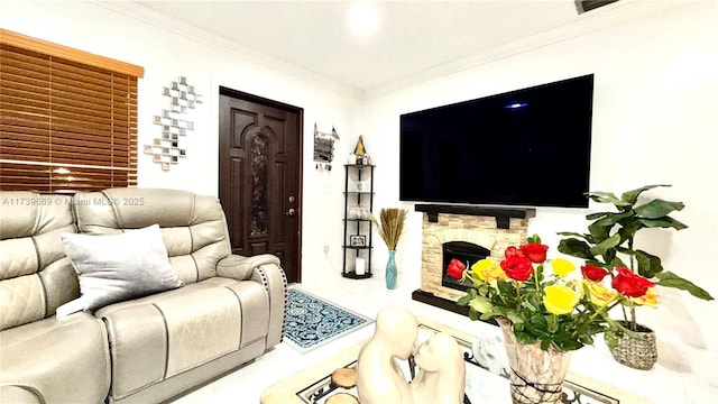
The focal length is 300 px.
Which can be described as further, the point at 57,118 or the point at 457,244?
the point at 457,244

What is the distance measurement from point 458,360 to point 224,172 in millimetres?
2612

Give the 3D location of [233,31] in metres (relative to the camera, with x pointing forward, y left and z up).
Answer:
(2.54, 1.06, 1.44)

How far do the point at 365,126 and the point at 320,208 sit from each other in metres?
1.24

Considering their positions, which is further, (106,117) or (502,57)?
(502,57)

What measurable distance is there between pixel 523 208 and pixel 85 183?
3321 mm

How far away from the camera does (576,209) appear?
2.39m

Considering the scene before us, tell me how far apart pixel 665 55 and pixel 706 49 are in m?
0.18

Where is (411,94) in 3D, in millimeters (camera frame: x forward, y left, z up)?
(3445, -597, 1226)

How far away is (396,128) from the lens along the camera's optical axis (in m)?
3.56

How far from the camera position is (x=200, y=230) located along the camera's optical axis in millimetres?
2137

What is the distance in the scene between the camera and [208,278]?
203cm

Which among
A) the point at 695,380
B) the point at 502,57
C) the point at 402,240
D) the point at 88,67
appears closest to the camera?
the point at 695,380

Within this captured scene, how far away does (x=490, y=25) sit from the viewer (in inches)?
94.7

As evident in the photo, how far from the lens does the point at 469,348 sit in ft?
4.23

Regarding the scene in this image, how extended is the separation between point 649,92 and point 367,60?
225 cm

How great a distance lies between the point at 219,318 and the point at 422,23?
8.14ft

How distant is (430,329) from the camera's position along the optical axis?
1432 mm

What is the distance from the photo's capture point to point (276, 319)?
186cm

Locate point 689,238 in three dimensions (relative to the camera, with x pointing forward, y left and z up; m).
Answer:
(2.00, -2.19, -0.24)

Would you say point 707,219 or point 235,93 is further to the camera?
point 235,93

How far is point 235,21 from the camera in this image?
7.83 ft

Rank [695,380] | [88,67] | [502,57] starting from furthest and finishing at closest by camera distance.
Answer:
[502,57], [88,67], [695,380]
